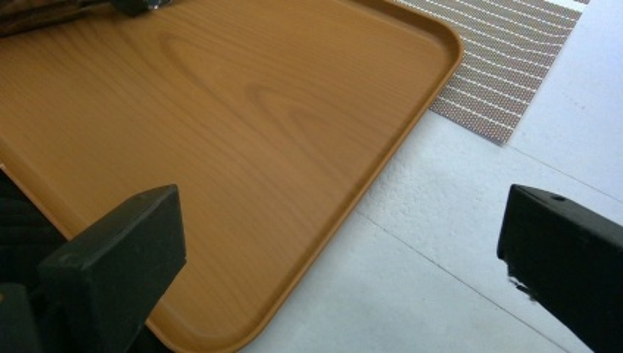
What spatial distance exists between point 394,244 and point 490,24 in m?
0.20

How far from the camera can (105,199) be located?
0.20 m

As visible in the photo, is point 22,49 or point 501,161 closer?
point 501,161

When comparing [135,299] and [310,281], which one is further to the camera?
[310,281]

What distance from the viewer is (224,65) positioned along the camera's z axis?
24.0 cm

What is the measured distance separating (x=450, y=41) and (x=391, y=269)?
16.8 cm

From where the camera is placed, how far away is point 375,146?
199 mm

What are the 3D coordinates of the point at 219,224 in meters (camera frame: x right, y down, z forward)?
(-0.052, 0.027, 0.182)

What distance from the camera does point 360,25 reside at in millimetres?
249

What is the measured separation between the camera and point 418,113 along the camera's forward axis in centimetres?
20.7

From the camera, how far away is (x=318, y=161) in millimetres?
197

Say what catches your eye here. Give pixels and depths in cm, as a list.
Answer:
- white table cover [441,280]: 16.4 cm

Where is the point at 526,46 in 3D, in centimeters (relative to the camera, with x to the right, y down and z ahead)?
(16.0, -9.6, 23.4)

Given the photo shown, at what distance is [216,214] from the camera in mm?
185

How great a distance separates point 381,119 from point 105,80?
8.22 inches

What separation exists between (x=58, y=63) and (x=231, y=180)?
189mm

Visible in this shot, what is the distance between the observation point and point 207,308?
161 millimetres

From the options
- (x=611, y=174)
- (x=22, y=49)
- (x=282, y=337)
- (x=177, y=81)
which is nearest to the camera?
(x=282, y=337)
